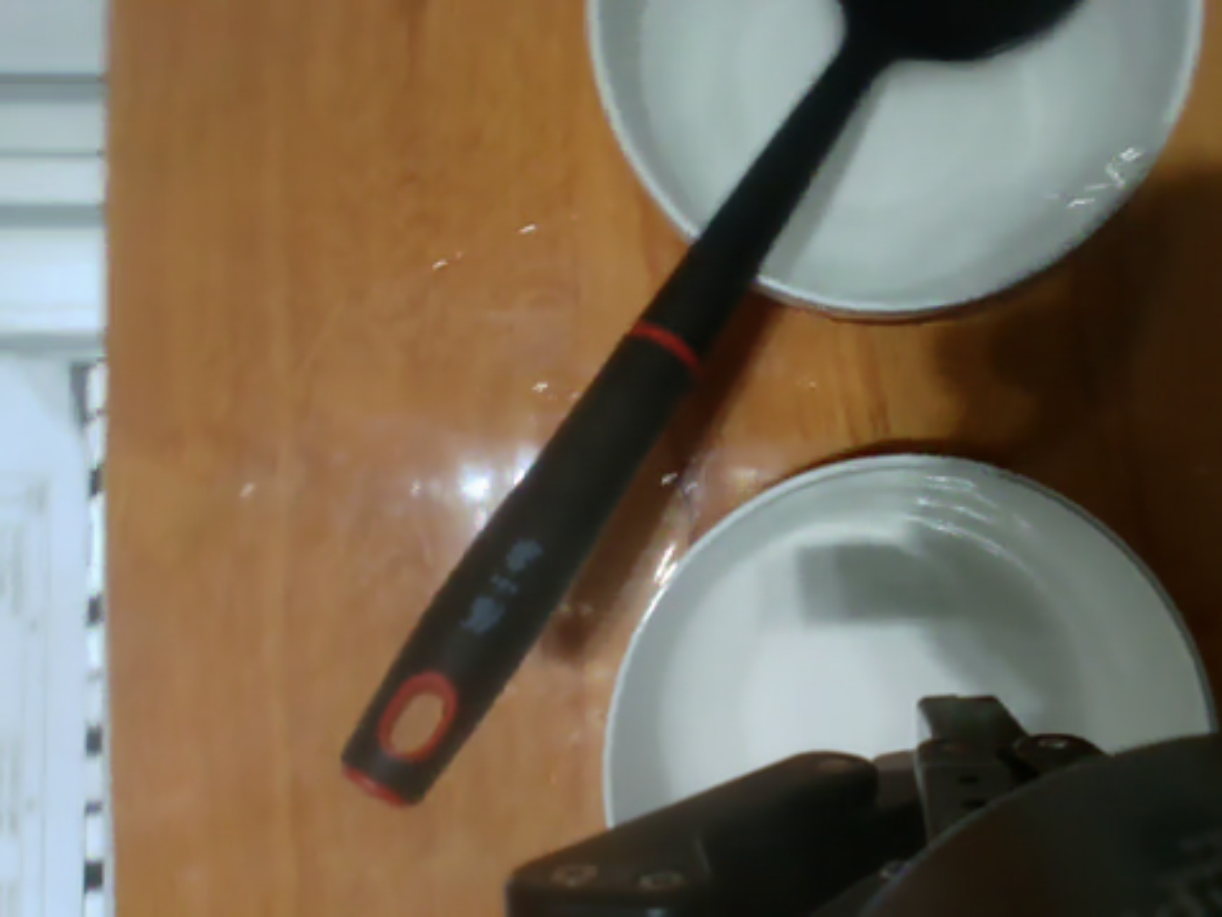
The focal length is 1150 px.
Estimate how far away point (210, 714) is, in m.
0.408
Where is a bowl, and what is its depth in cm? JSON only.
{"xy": [910, 576], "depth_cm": 40.8}
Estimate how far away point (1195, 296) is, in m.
0.425
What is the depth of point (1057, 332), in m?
0.422
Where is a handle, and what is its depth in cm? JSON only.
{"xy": [479, 627], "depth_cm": 26.6}
